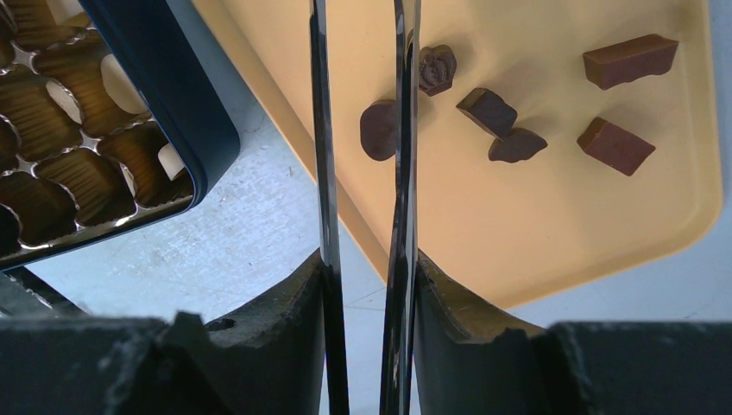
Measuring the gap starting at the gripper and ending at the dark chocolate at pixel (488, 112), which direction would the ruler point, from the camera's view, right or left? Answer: Right
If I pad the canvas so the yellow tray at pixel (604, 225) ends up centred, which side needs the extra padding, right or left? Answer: Right
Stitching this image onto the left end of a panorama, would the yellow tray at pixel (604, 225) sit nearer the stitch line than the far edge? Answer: Yes
